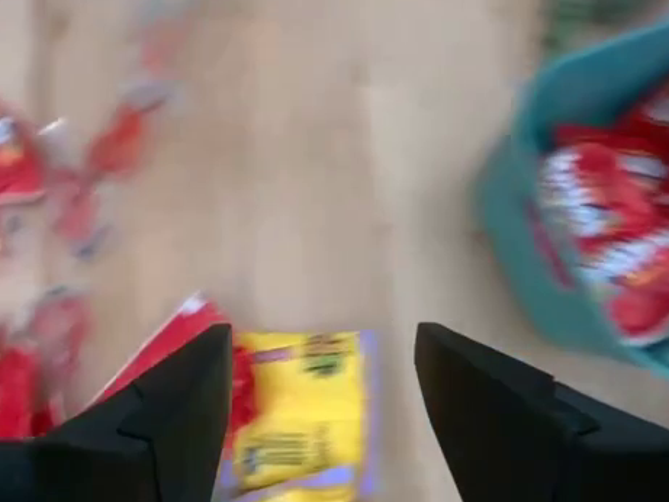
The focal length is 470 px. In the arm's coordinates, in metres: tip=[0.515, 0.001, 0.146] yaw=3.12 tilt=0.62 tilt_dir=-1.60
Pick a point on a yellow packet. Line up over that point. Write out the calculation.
Yellow packet: pixel (301, 409)
Spot straight below the gripper: (297, 365)
Offset right in the picture ≈ 0.001 m
Offset up in the picture ≈ -0.022 m
Picture right, in the arm's axes = (cos(yaw), sin(yaw)) = (cos(3.12), sin(3.12)) = (-1.000, 0.022)
Picture up, in the arm's axes = (-sin(yaw), cos(yaw)) = (-0.022, -1.000)
Move = offset right × picture right + offset up × picture up = 0.001 × (-1.000, 0.022) + (-0.022) × (-0.022, -1.000) = (-0.001, 0.022) m
New position = tip + move = (0.515, 0.001) + (-0.001, 0.022) = (0.514, 0.023) m
Length of the move = √((-0.001)² + 0.022²) = 0.022 m
Lined up already (within 0.02 m)? 0.022 ≥ 0.02, so no
